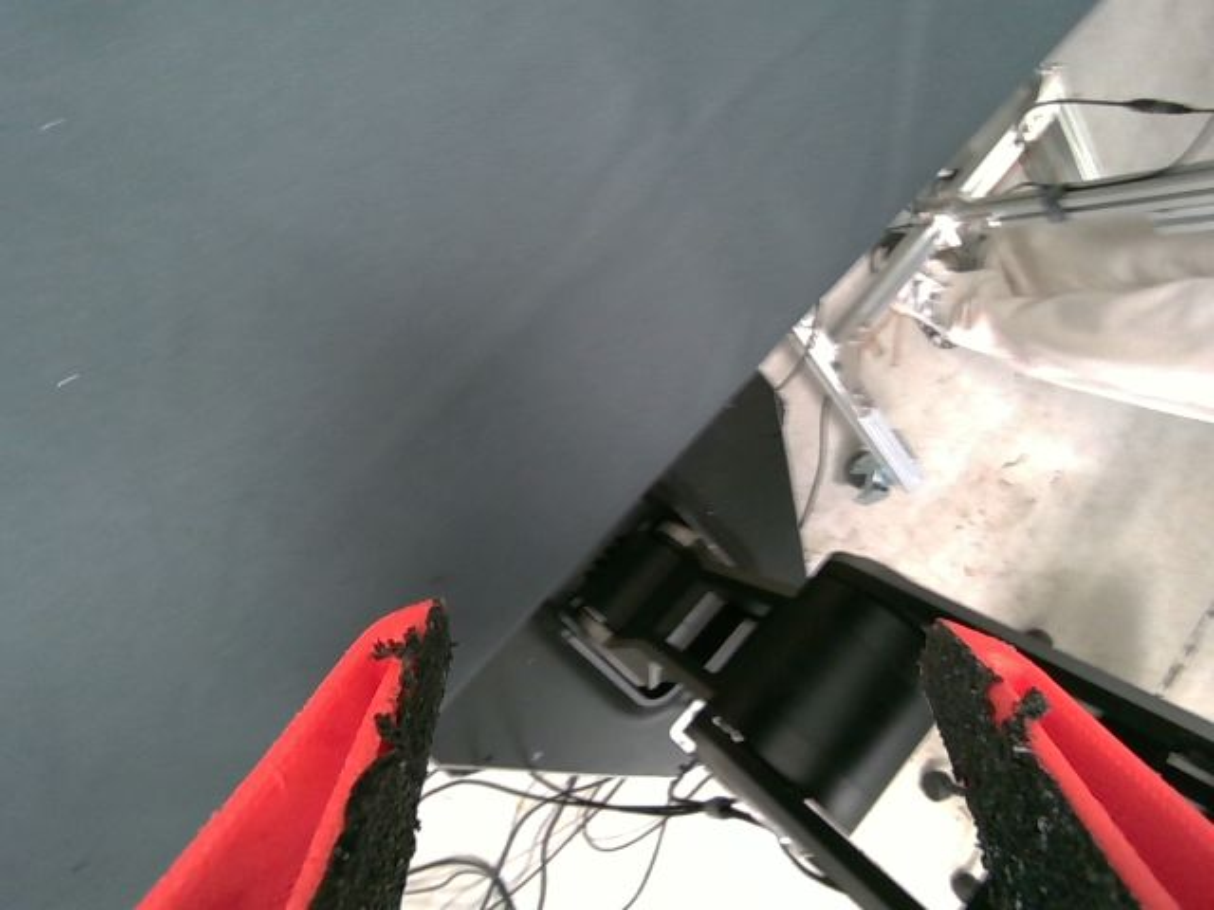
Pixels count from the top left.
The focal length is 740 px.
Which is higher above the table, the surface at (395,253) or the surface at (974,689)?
surface at (974,689)
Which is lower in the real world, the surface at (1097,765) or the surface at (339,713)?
surface at (339,713)
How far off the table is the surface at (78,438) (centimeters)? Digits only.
0.0
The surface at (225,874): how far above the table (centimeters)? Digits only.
13.8
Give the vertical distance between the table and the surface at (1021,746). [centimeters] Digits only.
15.5
